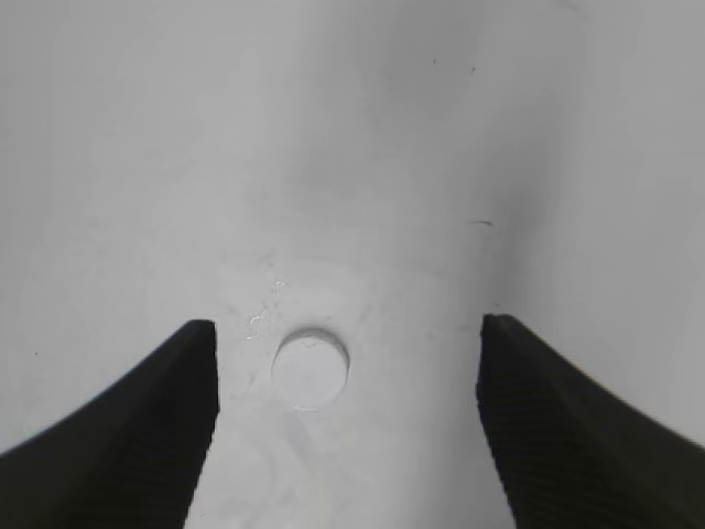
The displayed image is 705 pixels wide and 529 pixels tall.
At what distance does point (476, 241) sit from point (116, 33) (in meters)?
0.21

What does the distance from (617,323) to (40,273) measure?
11.90 inches

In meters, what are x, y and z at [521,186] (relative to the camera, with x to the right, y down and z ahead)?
(0.085, -0.030, 0.277)

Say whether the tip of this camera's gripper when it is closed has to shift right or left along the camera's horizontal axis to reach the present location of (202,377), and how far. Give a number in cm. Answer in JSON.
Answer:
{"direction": "left", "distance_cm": 2.9}

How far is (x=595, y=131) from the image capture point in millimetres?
274

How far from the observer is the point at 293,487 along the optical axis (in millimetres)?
293

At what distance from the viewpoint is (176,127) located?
0.28 m

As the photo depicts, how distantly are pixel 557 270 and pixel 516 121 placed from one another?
79mm

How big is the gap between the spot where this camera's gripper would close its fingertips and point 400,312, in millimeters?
165

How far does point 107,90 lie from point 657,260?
293mm

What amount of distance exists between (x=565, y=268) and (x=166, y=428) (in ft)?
0.78

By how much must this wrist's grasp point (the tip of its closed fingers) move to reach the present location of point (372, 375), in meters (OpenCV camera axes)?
(0.011, 0.044, 0.166)

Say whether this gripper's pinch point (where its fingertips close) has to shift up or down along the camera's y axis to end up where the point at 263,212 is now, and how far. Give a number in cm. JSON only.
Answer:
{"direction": "up", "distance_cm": 4.2}

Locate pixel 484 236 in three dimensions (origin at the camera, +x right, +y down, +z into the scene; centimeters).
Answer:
(6.7, -0.4, 28.0)

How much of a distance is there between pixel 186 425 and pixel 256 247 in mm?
185

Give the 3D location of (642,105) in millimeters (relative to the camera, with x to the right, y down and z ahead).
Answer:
(144, -70, 272)

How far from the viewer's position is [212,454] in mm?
292

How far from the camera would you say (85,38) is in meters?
0.27

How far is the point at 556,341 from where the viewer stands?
285mm

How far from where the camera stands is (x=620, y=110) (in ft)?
0.89

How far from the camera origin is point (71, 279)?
0.28 m

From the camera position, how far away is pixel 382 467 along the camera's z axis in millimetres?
292
